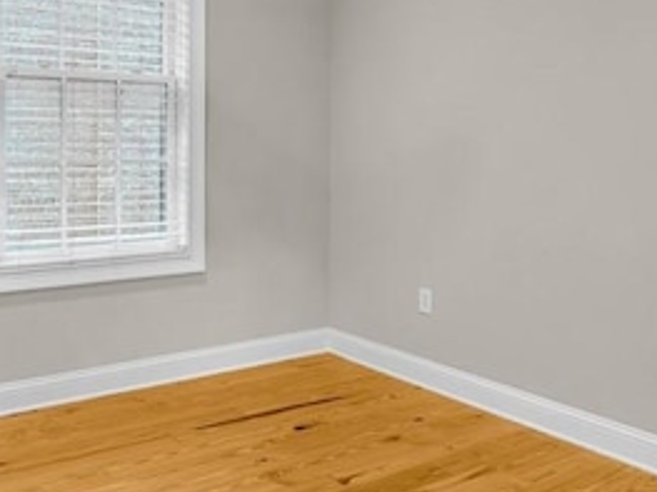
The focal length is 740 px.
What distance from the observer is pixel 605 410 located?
313 centimetres

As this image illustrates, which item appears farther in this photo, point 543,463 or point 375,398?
point 375,398

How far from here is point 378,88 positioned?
3.91 m

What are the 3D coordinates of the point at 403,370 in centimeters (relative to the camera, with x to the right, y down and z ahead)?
(35, 60, 392)

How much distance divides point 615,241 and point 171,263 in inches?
78.4

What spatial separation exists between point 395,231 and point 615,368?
124cm

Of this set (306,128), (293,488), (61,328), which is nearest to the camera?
(293,488)

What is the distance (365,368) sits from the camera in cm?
410

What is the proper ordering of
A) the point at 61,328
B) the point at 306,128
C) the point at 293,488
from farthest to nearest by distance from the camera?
the point at 306,128, the point at 61,328, the point at 293,488

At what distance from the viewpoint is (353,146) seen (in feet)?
13.4

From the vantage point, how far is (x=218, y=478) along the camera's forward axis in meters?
2.76

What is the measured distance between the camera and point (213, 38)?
12.0 feet

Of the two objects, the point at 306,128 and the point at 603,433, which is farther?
the point at 306,128

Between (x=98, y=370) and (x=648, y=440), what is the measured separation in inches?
90.0

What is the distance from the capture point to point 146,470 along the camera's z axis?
110 inches

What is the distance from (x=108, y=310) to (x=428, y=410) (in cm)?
153

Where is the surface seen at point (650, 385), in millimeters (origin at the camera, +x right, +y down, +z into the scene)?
(1153, 485, 2982)

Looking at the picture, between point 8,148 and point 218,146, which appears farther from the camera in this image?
point 218,146

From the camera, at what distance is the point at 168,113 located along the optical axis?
3.62 m

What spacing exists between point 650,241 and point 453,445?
1.09 m

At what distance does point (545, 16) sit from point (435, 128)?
0.76m

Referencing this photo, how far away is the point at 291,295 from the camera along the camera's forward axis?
420 centimetres

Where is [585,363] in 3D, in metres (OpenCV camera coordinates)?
(0.99, 0.44, 3.17)
